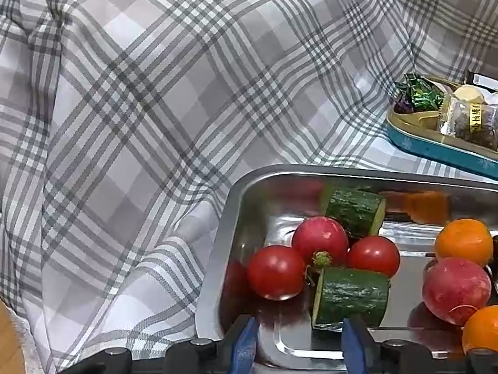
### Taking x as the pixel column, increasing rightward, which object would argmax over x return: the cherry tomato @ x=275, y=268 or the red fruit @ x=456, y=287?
the red fruit

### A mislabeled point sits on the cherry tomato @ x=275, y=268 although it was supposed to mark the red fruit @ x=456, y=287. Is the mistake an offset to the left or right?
left

